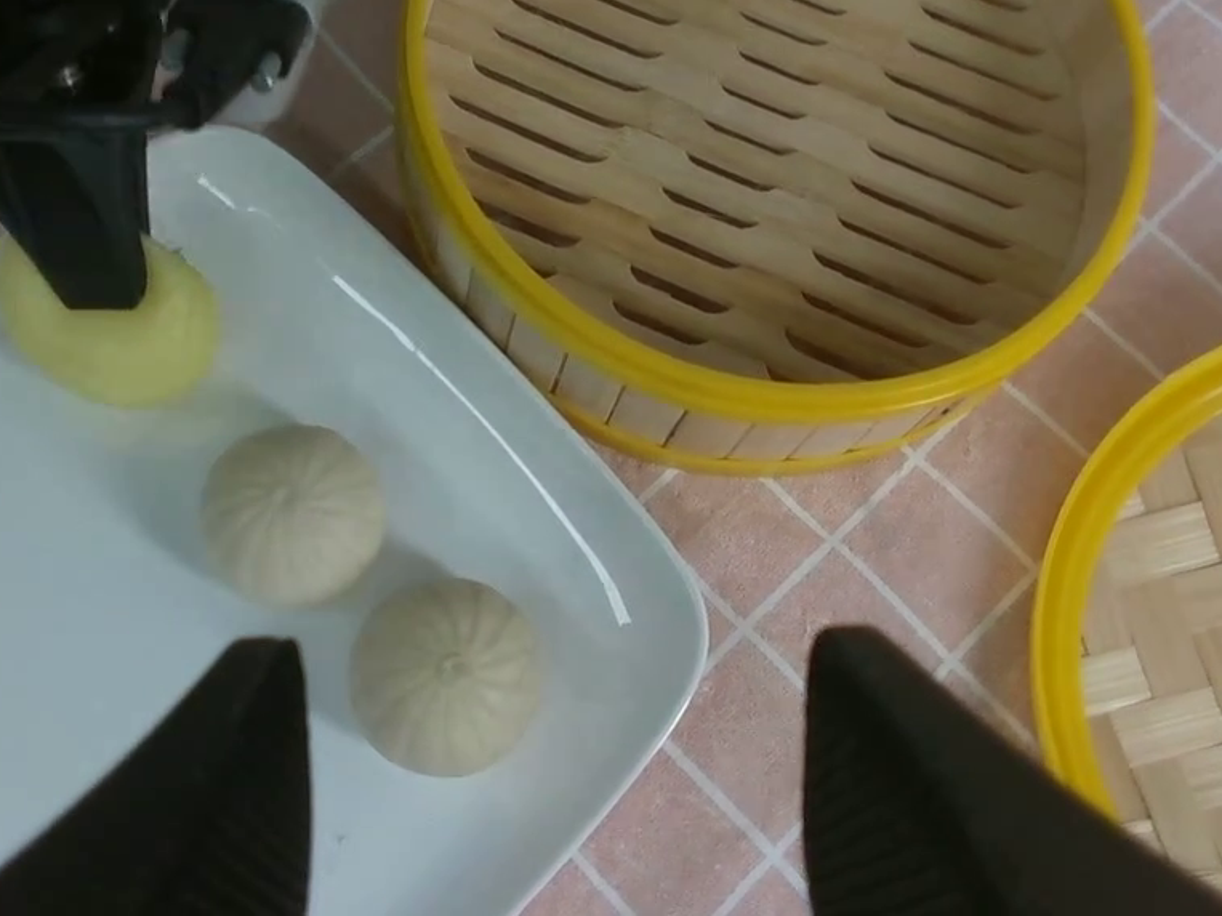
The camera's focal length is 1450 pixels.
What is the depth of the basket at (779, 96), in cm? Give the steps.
Real size ≈ 22.1 cm
Opposite edges: (401, 118), (1150, 118)
Apparent size = 1150 − 401 = 749 px
Distance from the camera = focal length × real size ÷ apparent size = 1450 × 22.1 ÷ 749 = 42.8 cm
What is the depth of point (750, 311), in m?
0.443
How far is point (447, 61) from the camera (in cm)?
45.6
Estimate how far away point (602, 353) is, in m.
0.396
